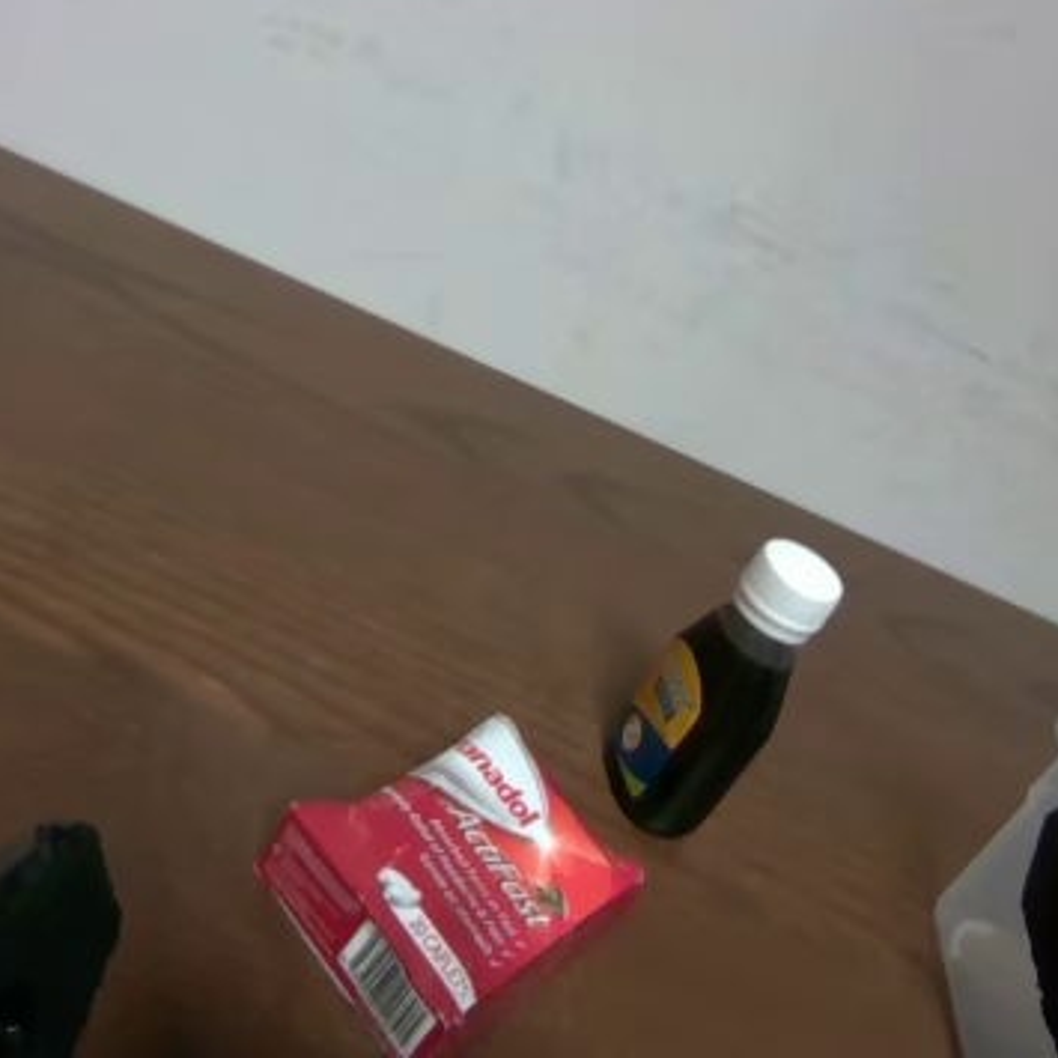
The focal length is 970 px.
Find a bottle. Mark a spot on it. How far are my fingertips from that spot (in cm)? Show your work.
Where the fingertips would meet: pixel (537, 866), depth ≈ 9.5 cm
Bottle: pixel (701, 716), depth ≈ 32.2 cm
Forward = object depth - fingertip depth = 32.2 - 9.5 = 22.7 cm
Right of the fingertips ≈ 5.2 cm
Down from the fingertips ≈ 3.0 cm
Straight-line distance = sqrt(forward^2 + right^2 + down^2) = sqrt(22.7^2 + 5.2^2 + 3.0^2) = 23.5 cm
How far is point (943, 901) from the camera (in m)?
0.359
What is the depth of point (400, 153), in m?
0.554
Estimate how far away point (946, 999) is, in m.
0.343
